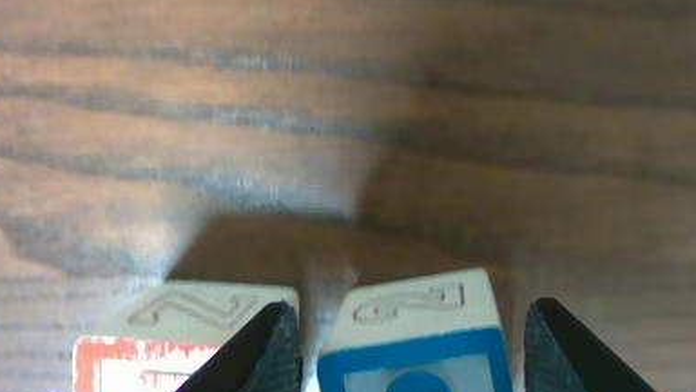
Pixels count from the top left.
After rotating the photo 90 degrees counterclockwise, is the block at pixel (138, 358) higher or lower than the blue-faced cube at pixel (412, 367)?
lower
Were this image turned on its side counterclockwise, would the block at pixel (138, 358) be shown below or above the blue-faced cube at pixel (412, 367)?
below
